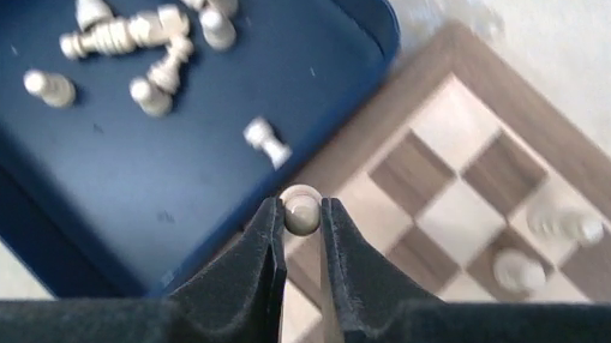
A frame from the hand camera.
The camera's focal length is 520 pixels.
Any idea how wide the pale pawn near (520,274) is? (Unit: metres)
around 0.017 metres
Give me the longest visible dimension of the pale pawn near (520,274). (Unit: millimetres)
around 25 millimetres
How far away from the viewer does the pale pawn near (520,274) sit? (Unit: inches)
around 9.3 inches
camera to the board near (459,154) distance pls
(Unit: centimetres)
around 24.3 centimetres
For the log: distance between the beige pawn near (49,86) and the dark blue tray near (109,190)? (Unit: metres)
around 0.058 metres
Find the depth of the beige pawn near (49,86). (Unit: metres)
around 0.253 metres
